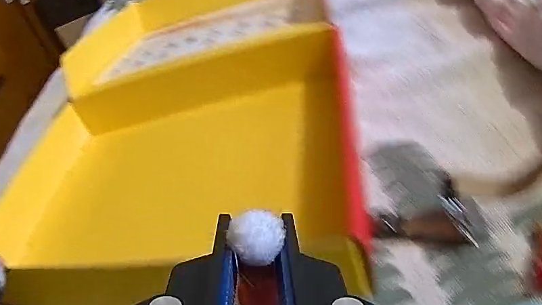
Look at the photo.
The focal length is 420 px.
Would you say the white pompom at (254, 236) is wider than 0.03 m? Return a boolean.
False

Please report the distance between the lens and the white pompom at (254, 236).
0.100 m.

